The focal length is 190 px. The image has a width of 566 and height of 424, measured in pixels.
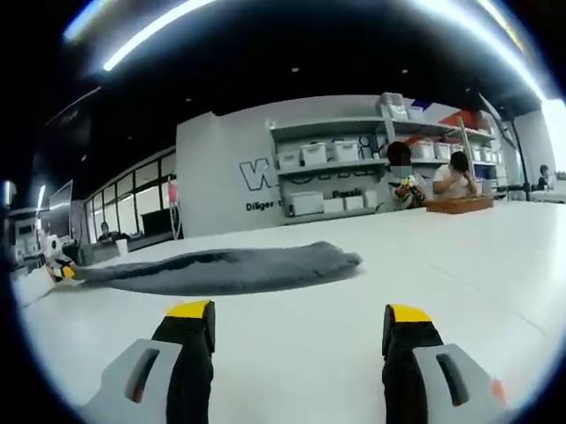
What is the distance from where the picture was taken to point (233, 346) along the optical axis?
128mm

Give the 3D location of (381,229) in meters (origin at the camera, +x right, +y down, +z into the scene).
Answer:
(0.287, 0.026, 0.565)

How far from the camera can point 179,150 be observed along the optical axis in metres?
2.633

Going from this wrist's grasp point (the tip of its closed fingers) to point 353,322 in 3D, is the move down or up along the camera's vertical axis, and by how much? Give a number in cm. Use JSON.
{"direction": "down", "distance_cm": 3.6}

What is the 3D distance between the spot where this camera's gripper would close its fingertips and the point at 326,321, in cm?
5.2

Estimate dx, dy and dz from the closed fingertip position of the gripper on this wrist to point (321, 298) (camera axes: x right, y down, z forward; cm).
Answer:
(2.2, 3.5, 7.8)

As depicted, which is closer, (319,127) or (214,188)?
(319,127)

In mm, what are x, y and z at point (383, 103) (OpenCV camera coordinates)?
(1273, -1670, 2052)

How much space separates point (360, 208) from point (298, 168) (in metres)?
0.897

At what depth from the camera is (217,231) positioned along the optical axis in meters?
2.831

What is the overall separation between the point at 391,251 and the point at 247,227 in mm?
2659

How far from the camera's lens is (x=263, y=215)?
9.200 feet

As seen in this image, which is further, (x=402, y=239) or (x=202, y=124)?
(x=202, y=124)

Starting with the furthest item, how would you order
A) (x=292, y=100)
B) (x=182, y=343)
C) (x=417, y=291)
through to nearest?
(x=292, y=100), (x=417, y=291), (x=182, y=343)

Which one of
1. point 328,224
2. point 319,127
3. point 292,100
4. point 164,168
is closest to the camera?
point 328,224

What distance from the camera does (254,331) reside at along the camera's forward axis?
0.152 metres

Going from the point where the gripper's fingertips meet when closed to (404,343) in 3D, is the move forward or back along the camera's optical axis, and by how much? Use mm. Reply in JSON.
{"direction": "back", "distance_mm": 63}

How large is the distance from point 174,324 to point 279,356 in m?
0.083

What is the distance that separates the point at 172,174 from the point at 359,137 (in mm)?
3754

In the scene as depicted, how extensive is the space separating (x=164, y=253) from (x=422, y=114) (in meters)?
3.255

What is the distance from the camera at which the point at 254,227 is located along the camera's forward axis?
2828mm

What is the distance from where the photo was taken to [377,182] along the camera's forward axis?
2624mm

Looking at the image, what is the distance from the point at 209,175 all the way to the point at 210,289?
2879mm

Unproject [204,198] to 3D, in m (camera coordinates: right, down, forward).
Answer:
(-1.423, -0.371, 2.762)

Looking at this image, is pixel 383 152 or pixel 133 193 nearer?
pixel 383 152

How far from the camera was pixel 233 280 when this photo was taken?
0.273 meters

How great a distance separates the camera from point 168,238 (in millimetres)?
2535
